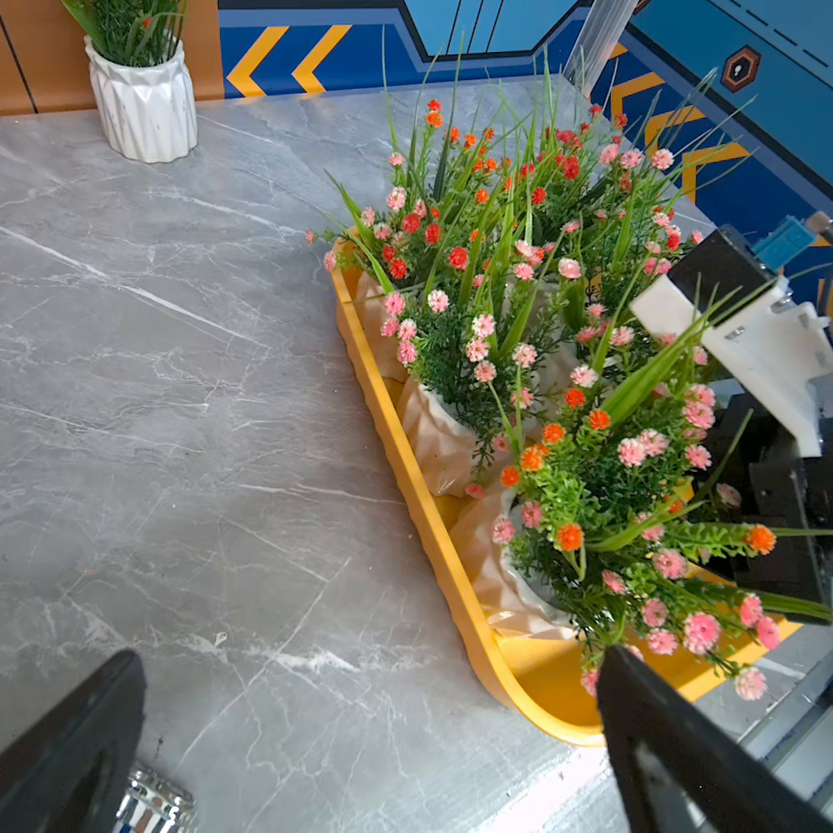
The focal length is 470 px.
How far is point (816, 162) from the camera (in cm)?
57.2
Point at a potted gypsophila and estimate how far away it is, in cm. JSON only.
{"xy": [132, 44], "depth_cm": 39.1}
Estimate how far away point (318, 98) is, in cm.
58.3
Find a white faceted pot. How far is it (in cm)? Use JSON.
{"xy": [146, 96], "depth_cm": 41.8}
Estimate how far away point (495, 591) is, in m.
0.252
